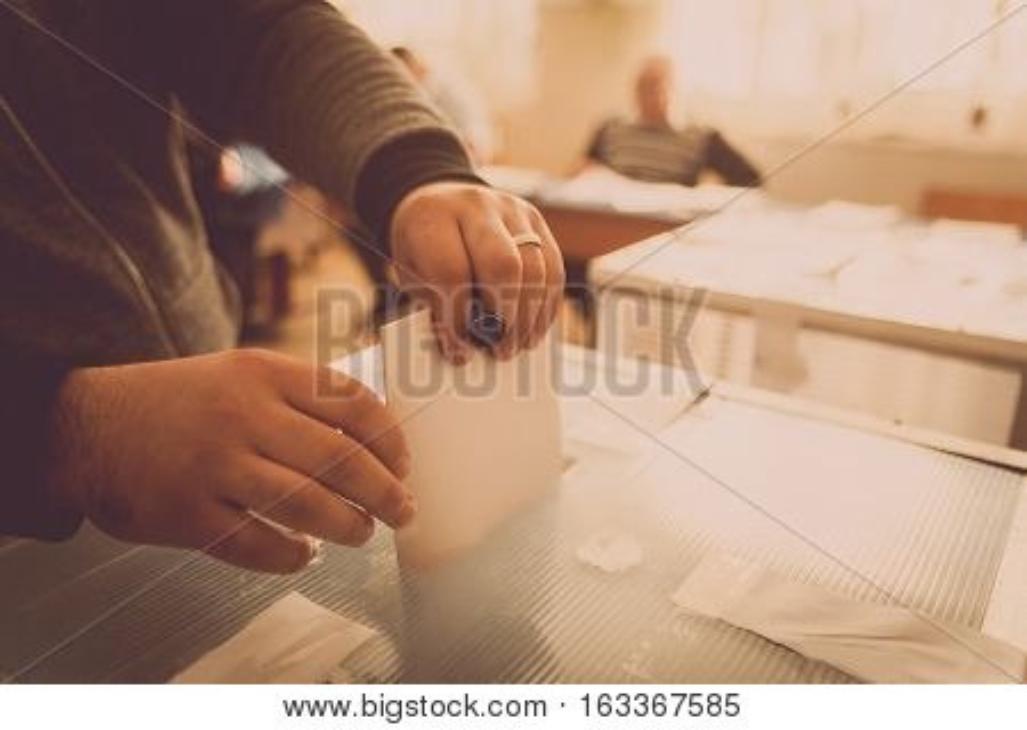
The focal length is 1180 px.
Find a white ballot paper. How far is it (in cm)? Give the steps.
Location: (468, 436)
Edges: (427, 311), (473, 544)
Size in the image = √((473 - 427)² + (544 - 311)²) = 237 px
Real size ≈ 15.6 cm
Depth = focal length × real size / size in the image = 1180 × 15.6 / 237 = 77.7 cm
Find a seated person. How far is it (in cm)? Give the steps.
Location: (665, 140)
Edges: (608, 122), (758, 183)
Size in the image = √((758 - 608)² + (183 - 122)²) = 162 px
Real size ≈ 43.4 cm
Depth = focal length × real size / size in the image = 1180 × 43.4 / 162 = 316.1 cm
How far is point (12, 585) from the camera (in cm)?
74.6
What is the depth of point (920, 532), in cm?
81.2
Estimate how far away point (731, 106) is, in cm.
362.0
